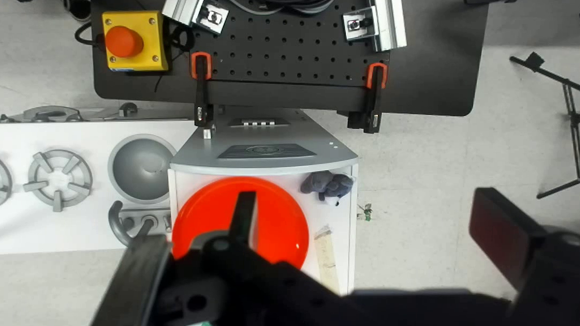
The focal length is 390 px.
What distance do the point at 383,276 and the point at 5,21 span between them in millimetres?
1529

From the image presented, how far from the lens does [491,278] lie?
1.568 m

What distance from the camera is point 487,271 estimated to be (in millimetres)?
1558

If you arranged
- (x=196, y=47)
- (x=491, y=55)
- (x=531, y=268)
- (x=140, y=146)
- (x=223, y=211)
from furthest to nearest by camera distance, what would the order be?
(x=491, y=55), (x=140, y=146), (x=196, y=47), (x=223, y=211), (x=531, y=268)

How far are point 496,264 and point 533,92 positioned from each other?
1516 mm

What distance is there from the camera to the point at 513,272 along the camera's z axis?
13.1 centimetres

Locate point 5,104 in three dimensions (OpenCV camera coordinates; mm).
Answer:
(-894, -185, 1249)

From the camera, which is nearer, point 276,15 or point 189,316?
point 189,316

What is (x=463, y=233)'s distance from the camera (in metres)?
1.506

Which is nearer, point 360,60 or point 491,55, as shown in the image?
point 360,60

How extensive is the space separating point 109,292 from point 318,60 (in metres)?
0.543

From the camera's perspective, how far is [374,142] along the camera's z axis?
1.388 meters

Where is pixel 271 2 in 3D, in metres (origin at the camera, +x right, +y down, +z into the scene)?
(-0.027, -0.228, 0.560)

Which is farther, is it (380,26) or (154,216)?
(154,216)

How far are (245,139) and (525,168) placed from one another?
4.110ft

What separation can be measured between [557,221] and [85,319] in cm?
182.2

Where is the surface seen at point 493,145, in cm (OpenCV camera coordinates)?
(74.5, -6.4, 143.2)

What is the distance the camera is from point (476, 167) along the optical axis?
1.446 m

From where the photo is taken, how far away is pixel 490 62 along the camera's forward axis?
136.1 centimetres

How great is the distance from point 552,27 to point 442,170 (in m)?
0.618

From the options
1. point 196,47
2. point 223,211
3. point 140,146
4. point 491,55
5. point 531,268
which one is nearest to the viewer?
point 531,268

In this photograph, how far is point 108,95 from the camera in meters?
0.593

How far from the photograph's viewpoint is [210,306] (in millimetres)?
115
